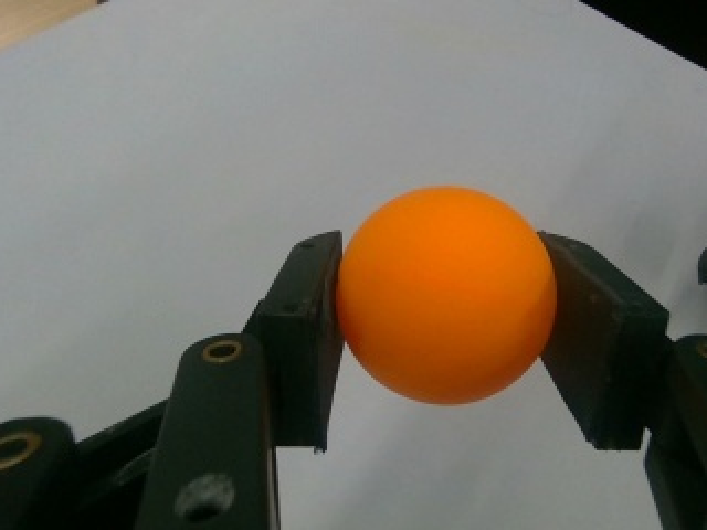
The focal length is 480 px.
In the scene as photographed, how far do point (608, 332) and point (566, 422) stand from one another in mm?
167

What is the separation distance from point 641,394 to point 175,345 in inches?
7.31

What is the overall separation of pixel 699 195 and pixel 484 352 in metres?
0.30

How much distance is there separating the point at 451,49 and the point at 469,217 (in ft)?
0.94

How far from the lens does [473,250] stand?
0.272 ft

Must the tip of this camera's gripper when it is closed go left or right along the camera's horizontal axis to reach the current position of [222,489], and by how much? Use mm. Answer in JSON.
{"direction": "left", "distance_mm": 32}

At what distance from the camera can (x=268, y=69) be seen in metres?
0.30

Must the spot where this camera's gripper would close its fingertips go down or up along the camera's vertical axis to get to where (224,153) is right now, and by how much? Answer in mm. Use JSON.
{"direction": "up", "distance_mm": 62}

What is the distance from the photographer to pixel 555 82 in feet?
1.08

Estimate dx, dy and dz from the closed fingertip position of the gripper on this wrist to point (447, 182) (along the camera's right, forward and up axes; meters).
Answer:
(0.036, 0.164, 0.050)

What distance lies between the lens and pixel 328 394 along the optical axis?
0.279ft

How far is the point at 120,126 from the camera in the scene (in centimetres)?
26.5

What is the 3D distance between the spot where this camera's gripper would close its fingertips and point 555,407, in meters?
0.15

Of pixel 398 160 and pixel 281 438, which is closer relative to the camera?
pixel 281 438

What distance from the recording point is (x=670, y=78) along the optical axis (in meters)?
0.35

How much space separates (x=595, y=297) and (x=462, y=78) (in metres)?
0.28

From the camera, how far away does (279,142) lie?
27.3cm

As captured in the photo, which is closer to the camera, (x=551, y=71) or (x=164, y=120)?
(x=164, y=120)

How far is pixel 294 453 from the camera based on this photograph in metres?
0.20

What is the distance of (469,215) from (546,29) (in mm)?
345

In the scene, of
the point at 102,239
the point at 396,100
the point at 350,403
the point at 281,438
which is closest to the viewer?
the point at 281,438

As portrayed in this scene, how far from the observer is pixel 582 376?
80 millimetres

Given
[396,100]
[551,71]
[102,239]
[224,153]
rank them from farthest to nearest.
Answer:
[551,71] → [396,100] → [224,153] → [102,239]

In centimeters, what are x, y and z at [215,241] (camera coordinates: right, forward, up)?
(-6.6, 23.9, 1.1)

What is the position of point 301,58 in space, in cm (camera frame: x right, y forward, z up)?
(-3.2, 30.8, 13.2)

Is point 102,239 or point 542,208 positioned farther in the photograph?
point 542,208

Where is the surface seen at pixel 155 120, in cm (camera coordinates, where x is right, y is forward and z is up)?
(-10.7, 27.0, 7.9)
